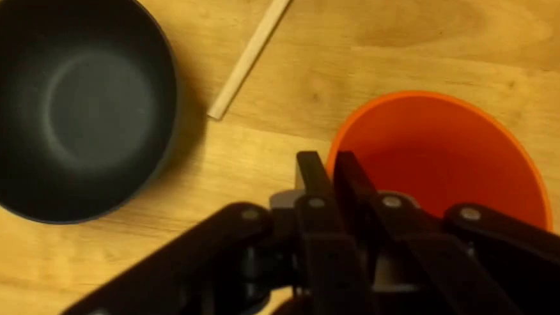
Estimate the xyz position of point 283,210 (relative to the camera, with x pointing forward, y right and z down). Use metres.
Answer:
(0.135, 0.001, 0.015)

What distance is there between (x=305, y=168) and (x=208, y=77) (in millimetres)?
234

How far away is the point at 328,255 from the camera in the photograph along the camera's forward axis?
0.099 metres

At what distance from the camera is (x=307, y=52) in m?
0.367

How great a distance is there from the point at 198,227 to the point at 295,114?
25.9cm

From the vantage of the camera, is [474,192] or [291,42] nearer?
[474,192]

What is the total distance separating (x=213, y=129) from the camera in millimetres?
370

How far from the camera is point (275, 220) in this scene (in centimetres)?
12.9

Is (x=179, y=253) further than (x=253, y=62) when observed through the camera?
No

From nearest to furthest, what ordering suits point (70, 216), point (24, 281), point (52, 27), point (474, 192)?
point (474, 192) < point (70, 216) < point (52, 27) < point (24, 281)

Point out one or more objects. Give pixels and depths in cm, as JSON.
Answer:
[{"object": "cup", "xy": [441, 152], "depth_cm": 19.8}]

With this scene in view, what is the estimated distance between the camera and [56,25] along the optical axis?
0.345 metres

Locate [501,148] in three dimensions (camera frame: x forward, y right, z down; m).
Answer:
(0.178, 0.080, -0.004)

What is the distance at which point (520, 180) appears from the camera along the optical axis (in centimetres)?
17.3

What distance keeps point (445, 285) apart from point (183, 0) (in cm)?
33.7

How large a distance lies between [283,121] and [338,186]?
0.212 metres

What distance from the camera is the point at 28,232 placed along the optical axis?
0.379 meters

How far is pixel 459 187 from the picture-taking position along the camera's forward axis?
20.1 centimetres
